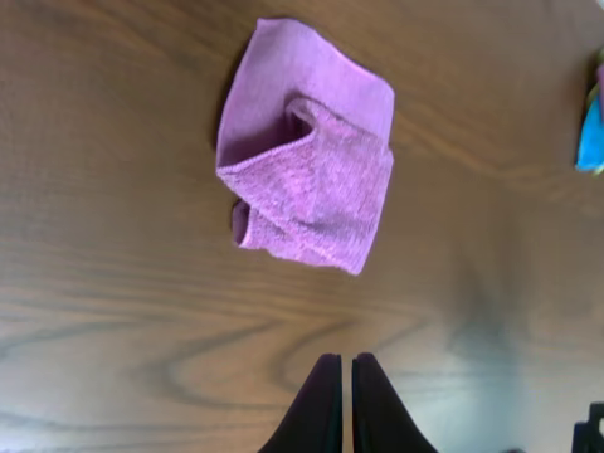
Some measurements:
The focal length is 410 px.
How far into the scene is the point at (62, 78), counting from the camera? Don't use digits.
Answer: two hundred fifty-seven millimetres
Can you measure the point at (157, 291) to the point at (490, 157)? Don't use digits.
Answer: four hundred ten millimetres
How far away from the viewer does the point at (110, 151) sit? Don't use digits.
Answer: two hundred seventy-four millimetres
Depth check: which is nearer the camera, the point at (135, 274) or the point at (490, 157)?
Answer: the point at (135, 274)
